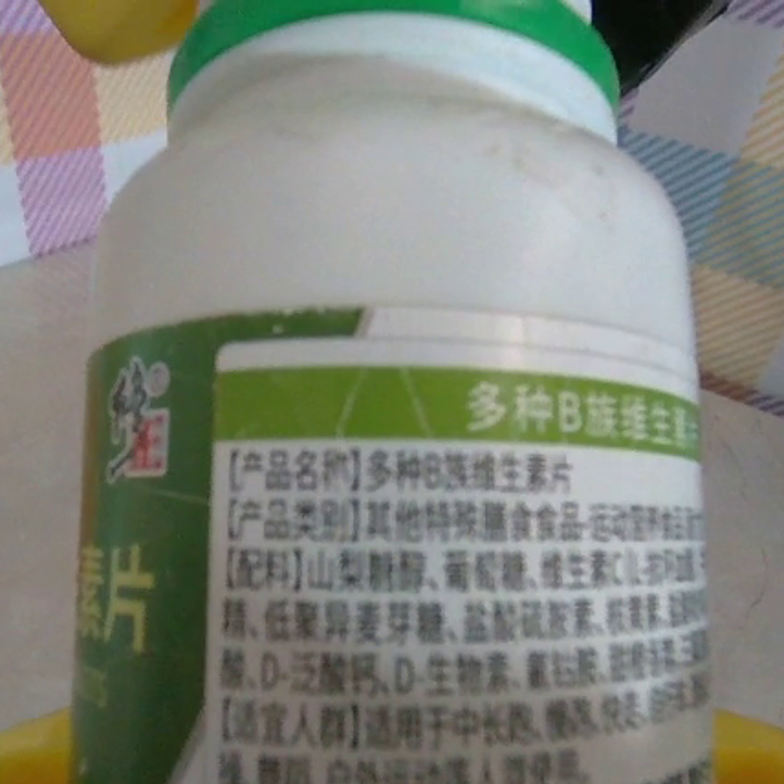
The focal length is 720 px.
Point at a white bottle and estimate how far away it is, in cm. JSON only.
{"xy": [392, 612], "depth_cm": 4.5}
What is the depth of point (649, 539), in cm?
5.1
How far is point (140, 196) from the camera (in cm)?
5.7
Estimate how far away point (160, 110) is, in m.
0.666
